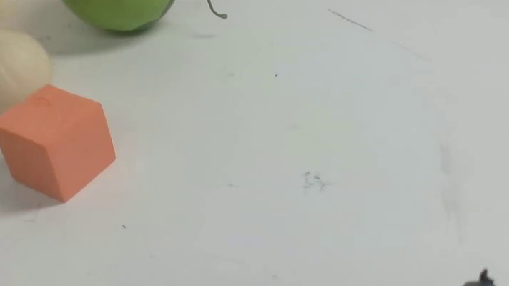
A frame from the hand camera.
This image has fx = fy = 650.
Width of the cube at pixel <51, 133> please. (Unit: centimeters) roughly 5.3 centimeters
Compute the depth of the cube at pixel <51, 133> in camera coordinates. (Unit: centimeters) roughly 28.4 centimeters
